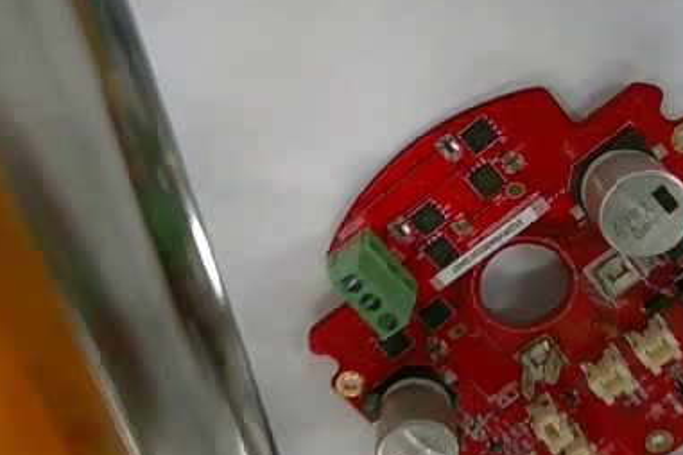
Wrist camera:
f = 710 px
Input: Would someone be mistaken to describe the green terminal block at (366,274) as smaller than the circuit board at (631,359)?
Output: No
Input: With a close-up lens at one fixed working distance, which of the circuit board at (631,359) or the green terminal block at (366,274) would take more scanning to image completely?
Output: The circuit board
